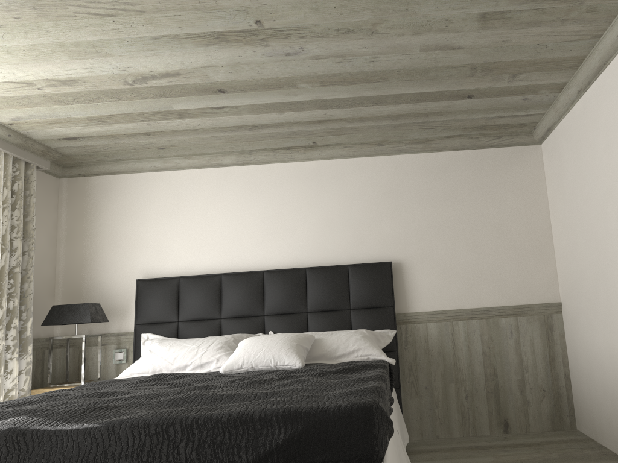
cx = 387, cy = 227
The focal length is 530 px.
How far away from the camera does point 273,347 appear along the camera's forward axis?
3.95m

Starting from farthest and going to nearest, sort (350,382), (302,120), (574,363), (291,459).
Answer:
1. (574,363)
2. (302,120)
3. (350,382)
4. (291,459)

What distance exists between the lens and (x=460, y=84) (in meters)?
3.94

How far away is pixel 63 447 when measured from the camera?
6.68 ft

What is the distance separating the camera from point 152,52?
320 cm

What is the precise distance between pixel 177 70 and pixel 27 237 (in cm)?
231

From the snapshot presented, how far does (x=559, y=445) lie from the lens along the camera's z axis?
426 cm

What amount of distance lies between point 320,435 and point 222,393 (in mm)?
744

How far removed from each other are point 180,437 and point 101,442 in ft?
1.00

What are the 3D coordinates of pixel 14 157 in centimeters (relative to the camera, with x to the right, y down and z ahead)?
(-318, -60, 448)

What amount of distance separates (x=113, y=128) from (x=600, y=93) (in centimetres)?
380

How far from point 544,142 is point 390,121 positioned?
62.6 inches

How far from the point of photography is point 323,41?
3.22 metres

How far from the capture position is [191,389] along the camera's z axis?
291cm

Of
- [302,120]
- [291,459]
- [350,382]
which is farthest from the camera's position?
[302,120]

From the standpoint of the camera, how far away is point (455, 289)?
500cm

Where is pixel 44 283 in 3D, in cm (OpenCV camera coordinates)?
(-320, 52, 490)

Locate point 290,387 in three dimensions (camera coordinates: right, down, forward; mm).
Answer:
(-507, 831, 2738)

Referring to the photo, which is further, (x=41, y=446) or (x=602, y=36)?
(x=602, y=36)

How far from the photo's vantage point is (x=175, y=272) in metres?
5.06

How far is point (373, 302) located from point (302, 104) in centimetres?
189

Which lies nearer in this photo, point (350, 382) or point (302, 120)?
point (350, 382)

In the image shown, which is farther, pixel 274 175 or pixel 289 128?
pixel 274 175
